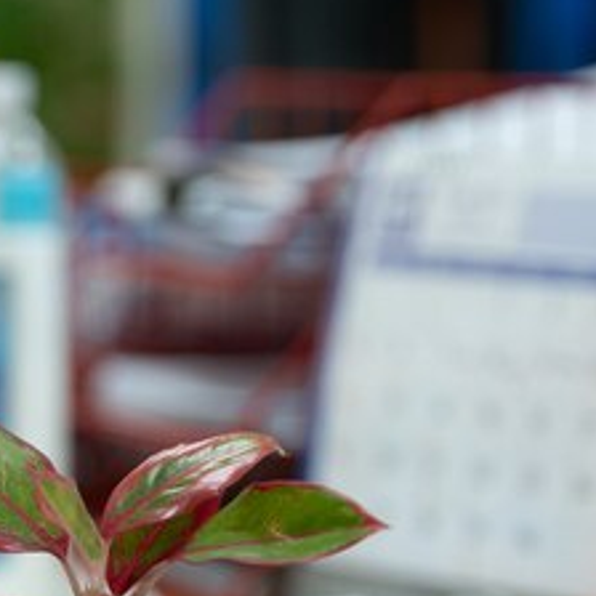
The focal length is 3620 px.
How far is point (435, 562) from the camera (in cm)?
143.8
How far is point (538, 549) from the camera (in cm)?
140.1
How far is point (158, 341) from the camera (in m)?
1.630
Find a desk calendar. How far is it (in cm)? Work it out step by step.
Position in the image: (504, 347)
Edges: (482, 586), (530, 91)
Apparent size = sqrt((530 - 482)**2 + (586 - 91)**2) = 497 px
Real size ~ 19.7 cm
Distance from the camera = focal length * real size / apparent size = 3620 * 19.7 / 497 = 143.5 cm
